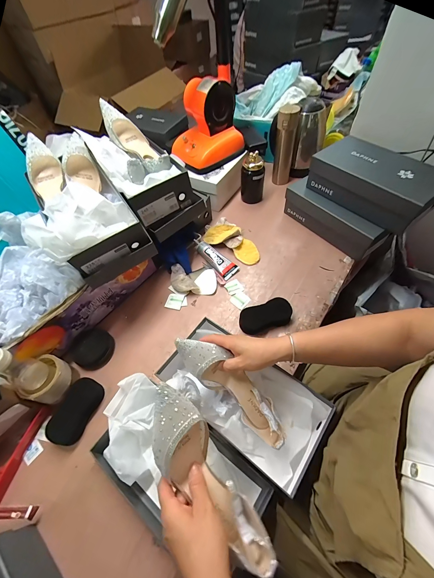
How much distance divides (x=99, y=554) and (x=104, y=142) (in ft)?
2.66

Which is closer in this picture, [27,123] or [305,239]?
[305,239]

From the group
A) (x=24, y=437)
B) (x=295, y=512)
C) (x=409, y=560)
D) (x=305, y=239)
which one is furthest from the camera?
(x=305, y=239)

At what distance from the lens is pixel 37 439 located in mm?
502

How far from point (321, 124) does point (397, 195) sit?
484 millimetres

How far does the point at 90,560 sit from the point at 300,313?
23.79 inches

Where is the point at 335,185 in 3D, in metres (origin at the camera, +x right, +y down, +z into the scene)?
(0.322, -0.283, 0.655)

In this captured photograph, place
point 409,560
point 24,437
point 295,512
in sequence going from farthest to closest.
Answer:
1. point 24,437
2. point 295,512
3. point 409,560

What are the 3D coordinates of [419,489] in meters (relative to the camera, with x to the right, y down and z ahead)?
(0.183, 0.181, 0.218)

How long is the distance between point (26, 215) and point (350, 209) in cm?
83.9

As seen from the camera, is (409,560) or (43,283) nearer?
(409,560)

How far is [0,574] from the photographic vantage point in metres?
0.33

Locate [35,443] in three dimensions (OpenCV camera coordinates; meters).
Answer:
(-0.375, 0.320, 0.497)

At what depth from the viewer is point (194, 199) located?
24.79 inches

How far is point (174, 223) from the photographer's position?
25.14 inches

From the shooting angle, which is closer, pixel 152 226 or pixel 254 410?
pixel 254 410

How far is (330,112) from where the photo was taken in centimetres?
88.9

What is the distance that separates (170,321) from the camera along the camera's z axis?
0.64 metres

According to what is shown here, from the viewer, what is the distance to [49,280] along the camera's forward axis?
0.54 m

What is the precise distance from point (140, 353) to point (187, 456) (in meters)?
0.31

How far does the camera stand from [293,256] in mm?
722

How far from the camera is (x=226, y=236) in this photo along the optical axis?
0.74 meters

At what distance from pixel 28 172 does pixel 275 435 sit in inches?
28.74
